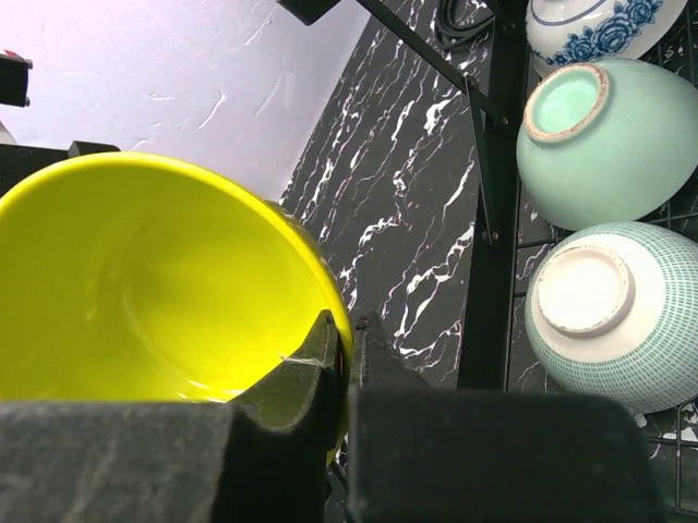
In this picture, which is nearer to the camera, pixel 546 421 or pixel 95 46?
pixel 546 421

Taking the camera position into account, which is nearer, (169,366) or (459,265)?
(169,366)

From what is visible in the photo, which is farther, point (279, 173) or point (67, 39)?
point (279, 173)

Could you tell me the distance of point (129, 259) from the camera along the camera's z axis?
0.169 metres

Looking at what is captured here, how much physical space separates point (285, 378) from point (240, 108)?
64.5 centimetres

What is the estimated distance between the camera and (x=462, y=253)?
417mm

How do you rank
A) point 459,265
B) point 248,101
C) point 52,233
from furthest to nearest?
point 248,101, point 459,265, point 52,233

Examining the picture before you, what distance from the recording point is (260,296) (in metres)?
0.170

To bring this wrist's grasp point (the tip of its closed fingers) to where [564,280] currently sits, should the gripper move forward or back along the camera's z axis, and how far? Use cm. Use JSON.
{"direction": "forward", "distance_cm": 9.5}

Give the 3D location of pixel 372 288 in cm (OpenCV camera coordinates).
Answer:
(2.6, 2.8, 49.7)

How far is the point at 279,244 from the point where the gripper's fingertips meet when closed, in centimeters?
3.5

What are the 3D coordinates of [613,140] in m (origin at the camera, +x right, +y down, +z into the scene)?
(0.151, -0.069, 0.260)

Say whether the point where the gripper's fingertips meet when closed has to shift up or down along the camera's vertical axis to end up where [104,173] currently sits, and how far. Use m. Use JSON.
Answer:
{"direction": "up", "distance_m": 0.043}

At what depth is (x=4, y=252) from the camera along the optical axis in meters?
0.140

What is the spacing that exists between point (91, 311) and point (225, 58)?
56.3cm

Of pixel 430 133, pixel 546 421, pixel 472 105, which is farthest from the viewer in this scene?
pixel 430 133

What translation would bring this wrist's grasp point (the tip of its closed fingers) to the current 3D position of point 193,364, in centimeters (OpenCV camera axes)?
(-5.8, 1.9, 3.0)

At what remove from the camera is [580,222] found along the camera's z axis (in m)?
0.296

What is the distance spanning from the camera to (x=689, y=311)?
0.215 meters

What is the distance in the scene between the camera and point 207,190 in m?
0.148

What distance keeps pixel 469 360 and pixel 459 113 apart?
289 mm

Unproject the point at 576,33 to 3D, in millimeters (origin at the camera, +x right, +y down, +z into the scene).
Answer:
(158, -159, 319)

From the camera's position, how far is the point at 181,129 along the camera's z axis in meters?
0.646

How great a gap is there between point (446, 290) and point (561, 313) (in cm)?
17.9

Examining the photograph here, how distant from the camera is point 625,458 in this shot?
3.0 centimetres

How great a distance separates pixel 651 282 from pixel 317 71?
599 mm

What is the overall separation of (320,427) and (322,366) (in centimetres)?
2.0
